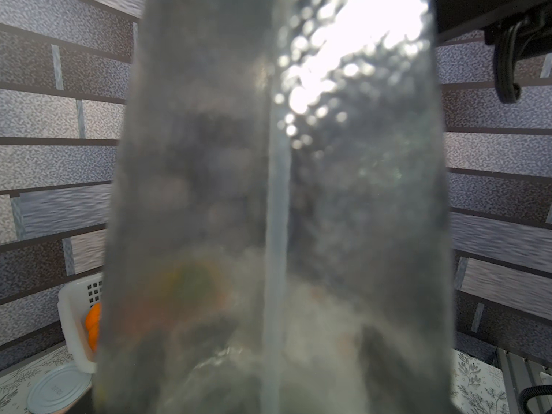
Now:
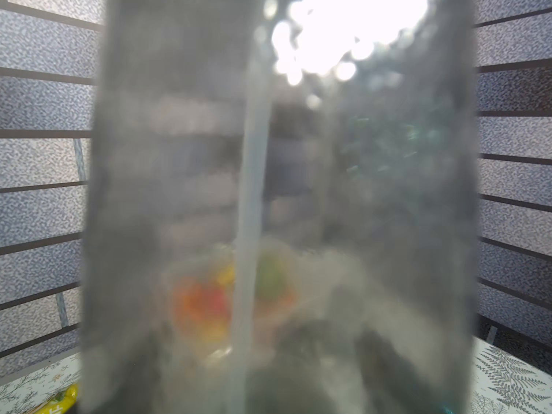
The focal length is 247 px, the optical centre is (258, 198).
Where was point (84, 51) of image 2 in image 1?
out of view
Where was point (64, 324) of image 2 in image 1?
out of view
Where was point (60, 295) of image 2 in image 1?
out of view
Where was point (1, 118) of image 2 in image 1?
out of view
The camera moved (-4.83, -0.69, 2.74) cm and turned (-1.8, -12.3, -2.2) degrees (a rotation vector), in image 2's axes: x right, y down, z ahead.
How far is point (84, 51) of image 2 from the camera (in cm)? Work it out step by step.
Same point in image 1: out of view, so can't triangulate
Depth by eye ≈ 42.5 cm
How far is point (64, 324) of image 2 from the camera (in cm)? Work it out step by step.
Same point in image 1: out of view, so can't triangulate
Depth by eye ≈ 48.8 cm
